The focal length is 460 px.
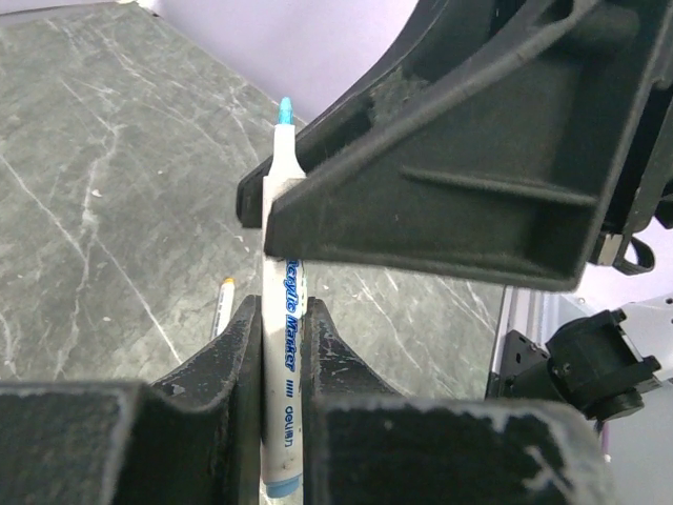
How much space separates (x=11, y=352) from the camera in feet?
1.015

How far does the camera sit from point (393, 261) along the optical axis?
11.0cm

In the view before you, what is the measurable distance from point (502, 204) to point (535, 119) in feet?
0.070

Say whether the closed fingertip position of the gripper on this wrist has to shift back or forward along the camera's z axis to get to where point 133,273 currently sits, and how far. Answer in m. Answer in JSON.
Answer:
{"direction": "forward", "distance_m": 0.248}

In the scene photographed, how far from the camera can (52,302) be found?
1.133 feet

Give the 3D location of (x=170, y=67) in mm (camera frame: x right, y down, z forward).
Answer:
(-231, -257, 617)

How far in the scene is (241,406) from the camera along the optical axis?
0.064 m

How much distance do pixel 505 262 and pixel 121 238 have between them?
382mm

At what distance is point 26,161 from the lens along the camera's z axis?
41.4 cm

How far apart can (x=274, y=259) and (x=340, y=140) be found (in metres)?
0.046

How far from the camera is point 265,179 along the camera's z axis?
0.389 feet

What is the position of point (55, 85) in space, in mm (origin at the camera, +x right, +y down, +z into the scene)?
(-320, -190, 495)

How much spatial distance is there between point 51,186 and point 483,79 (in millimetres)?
431

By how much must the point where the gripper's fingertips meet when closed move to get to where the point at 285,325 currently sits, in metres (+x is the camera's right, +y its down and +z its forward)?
(0.003, 0.000, -0.037)

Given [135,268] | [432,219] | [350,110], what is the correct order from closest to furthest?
[432,219] → [350,110] → [135,268]

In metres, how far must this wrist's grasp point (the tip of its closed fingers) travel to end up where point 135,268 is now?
0.301

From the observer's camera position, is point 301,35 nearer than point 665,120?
No

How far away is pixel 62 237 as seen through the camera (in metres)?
0.385

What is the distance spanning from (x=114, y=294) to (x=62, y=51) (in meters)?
0.358

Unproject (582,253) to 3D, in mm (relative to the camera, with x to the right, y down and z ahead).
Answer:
(60, 0, 114)

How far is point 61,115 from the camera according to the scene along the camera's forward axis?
1.546 ft

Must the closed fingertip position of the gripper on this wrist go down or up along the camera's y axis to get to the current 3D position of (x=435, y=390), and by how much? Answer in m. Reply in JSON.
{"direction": "down", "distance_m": 0.125}

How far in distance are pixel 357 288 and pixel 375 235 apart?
414mm

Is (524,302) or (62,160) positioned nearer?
(62,160)

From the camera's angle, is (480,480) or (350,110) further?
(350,110)

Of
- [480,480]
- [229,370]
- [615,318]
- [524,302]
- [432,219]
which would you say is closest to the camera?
[480,480]

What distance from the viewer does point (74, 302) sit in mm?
354
